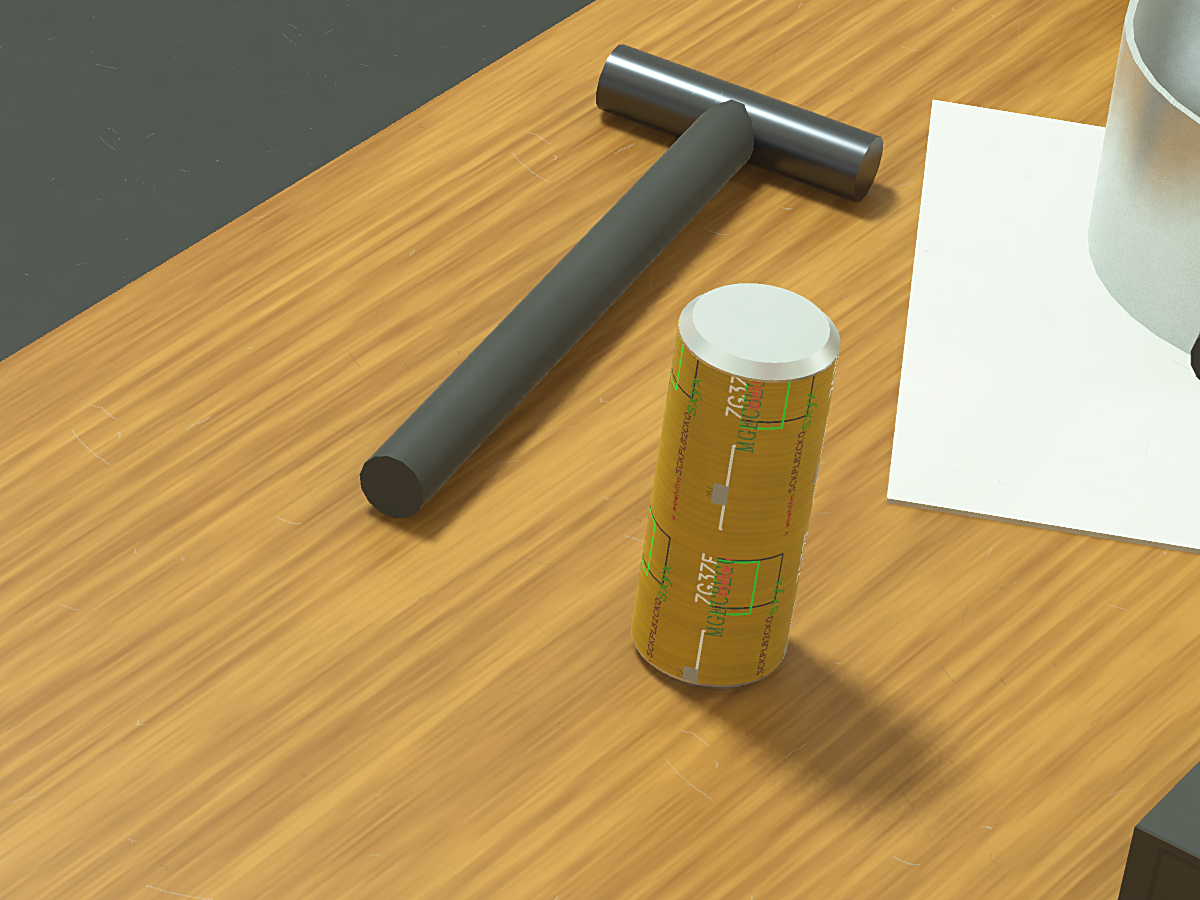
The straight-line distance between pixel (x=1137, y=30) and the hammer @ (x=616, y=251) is 0.22 m.
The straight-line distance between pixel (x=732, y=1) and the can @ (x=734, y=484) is 0.46 m.
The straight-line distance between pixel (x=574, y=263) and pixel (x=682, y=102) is 0.13 m.
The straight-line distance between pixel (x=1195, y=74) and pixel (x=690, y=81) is 0.20 m.
